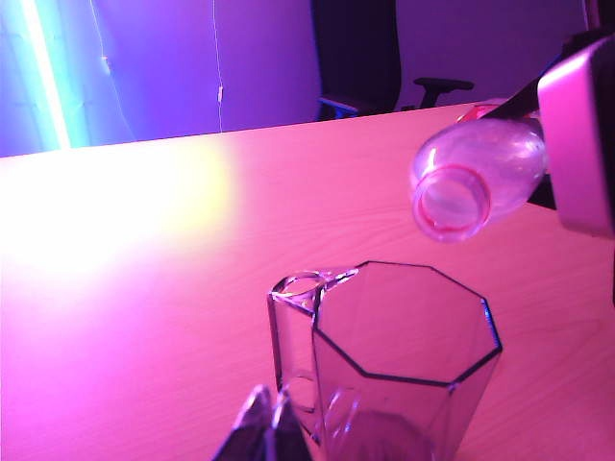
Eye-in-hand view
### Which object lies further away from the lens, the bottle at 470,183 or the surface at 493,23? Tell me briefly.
It's the surface at 493,23.

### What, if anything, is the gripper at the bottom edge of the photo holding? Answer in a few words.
Nothing that can be seen

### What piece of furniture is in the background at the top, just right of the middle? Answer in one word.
Chair

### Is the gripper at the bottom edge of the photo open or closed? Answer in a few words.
Closed or nearly closed

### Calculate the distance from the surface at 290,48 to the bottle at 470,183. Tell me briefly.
~6.2 ft

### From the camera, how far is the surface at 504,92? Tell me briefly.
Approximately 8.3 ft.

